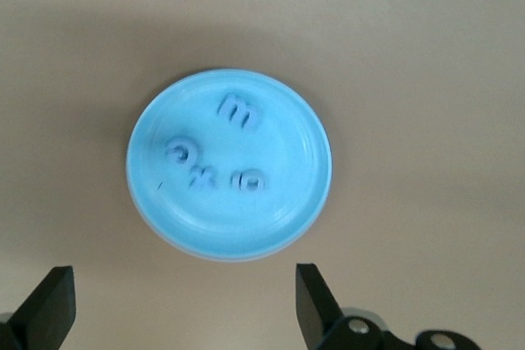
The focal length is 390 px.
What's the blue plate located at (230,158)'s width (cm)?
19.7 cm
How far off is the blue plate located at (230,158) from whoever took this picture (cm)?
39.5 cm
